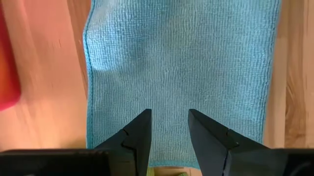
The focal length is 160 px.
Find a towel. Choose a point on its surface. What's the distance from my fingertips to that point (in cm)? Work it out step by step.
Where the fingertips would meet: pixel (173, 117), depth ~ 11.0 cm
Towel: pixel (181, 68), depth ~ 13.3 cm
Ahead = object depth - fingertip depth = 13.3 - 11.0 = 2.3 cm
Right of the fingertips ~ 1.0 cm
Down from the fingertips ~ -3.6 cm
Distance = sqrt(ahead**2 + right**2 + down**2) = sqrt(2.3**2 + 1.0**2 + (-3.6)**2) = 4.4 cm
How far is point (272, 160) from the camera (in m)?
0.04
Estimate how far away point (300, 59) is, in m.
0.12
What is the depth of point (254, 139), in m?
0.13
